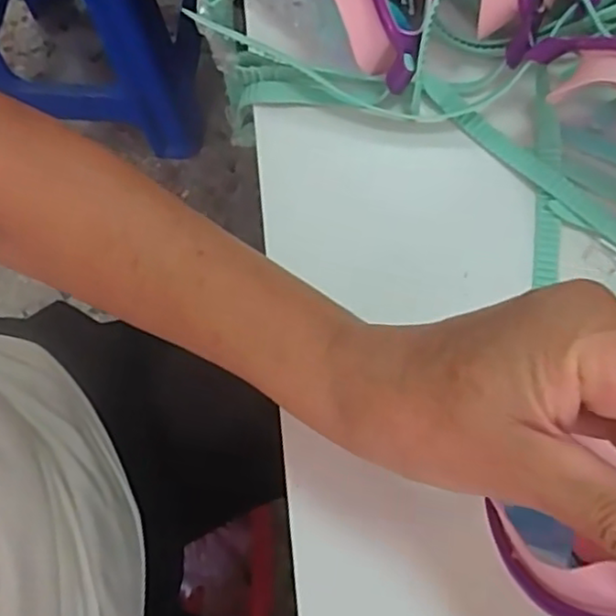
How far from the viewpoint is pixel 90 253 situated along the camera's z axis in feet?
0.94

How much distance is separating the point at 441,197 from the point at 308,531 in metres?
0.18

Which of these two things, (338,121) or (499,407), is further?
(338,121)

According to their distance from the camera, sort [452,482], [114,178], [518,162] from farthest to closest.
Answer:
[518,162] > [114,178] > [452,482]

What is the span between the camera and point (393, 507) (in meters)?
0.29

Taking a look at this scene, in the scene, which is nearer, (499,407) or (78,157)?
(499,407)

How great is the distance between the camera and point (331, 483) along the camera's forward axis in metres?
0.29

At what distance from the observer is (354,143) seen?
360mm

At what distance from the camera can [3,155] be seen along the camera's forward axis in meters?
0.29

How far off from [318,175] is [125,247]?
125 mm

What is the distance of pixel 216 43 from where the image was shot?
35.7 cm

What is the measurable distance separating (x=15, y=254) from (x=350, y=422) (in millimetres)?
191

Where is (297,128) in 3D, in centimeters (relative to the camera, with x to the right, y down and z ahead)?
(-0.5, -9.8, 36.1)

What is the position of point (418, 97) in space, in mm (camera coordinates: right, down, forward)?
(61, -114, 357)

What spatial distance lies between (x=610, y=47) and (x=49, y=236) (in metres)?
0.26

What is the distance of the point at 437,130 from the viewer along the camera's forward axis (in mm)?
354

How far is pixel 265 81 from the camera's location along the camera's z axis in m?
0.36

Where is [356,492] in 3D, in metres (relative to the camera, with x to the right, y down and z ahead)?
(0.022, 0.082, 0.292)

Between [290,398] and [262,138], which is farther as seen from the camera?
[262,138]

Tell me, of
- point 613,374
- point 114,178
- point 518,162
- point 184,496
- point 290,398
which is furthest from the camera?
point 184,496

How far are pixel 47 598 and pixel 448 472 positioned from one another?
23.3cm

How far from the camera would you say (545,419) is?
0.629 ft

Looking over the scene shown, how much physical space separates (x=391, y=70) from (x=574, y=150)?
10.6 cm
